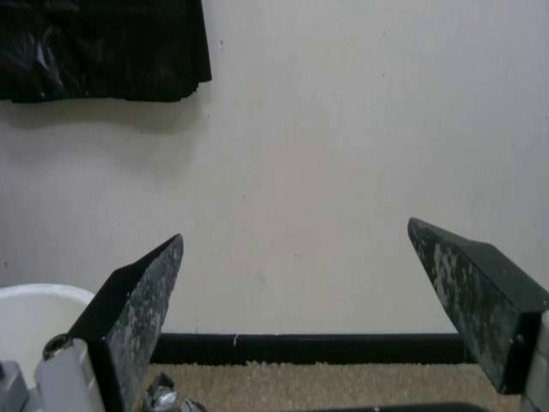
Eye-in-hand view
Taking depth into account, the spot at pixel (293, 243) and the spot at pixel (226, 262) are 126 mm apart.
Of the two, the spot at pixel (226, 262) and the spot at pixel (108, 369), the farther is the spot at pixel (226, 262).
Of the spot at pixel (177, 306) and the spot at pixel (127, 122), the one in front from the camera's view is the spot at pixel (127, 122).
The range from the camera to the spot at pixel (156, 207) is 472 mm.
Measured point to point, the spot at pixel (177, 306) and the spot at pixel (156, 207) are 158 mm apart.
